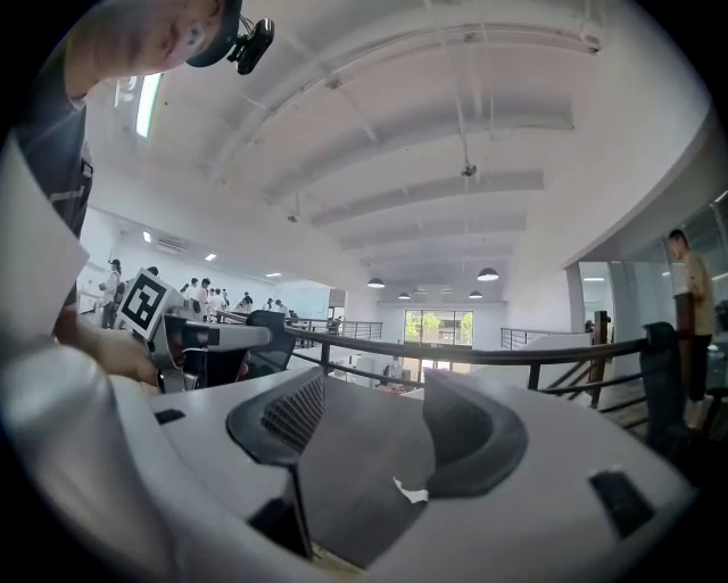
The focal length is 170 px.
What is the distance between the camera and the spot at pixel (339, 130)?
a: 1.9 feet
b: 6.3 feet
c: 3.4 feet
=> b
Q: distance between the spot at pixel (481, 215) and the spot at pixel (395, 404)?
a: 22.7 feet
b: 9.3 feet
c: 14.5 feet
d: 5.9 feet
=> c
Compared with the spot at pixel (378, 281), is the spot at pixel (275, 344) closer to the camera?
a: No
b: Yes
=> b
How far is the spot at pixel (373, 142) from me, looking through this camera?
a: 2.5 feet
b: 4.2 feet
c: 11.6 feet
d: 7.0 feet
=> d
How far does the spot at pixel (373, 142) sit from the spot at pixel (474, 320)?
a: 34.5 feet
b: 7.4 feet
c: 12.4 feet
d: 20.7 feet
=> d
Estimate the camera's range to the spot at pixel (481, 215).
a: 7.6 feet
b: 17.8 feet
c: 11.6 feet
d: 5.0 feet
=> c
For the spot at pixel (474, 320) and the spot at pixel (395, 404), how much farther from the camera is the first?
a: 16.4 feet
b: 29.7 feet
=> a
What is the distance between the spot at pixel (339, 130) and the spot at pixel (378, 281), measured point to point?
a: 2.6 feet
b: 5.7 feet
c: 12.3 feet
=> c
